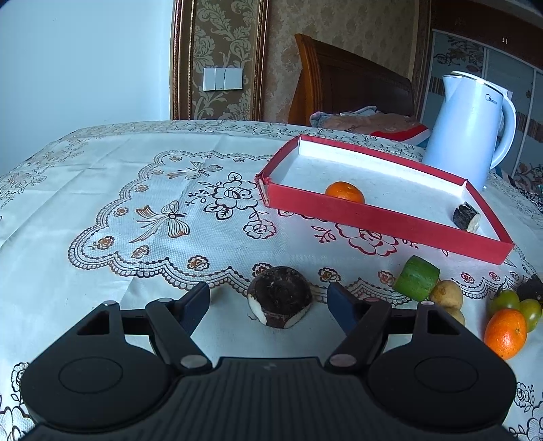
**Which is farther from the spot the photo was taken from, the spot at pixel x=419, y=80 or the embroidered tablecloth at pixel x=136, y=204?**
The spot at pixel x=419, y=80

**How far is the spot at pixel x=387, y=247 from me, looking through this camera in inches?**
9.2 inches

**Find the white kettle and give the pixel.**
x=470, y=132

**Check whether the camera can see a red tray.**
Yes

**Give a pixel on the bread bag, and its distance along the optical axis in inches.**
Not in frame

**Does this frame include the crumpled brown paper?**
No

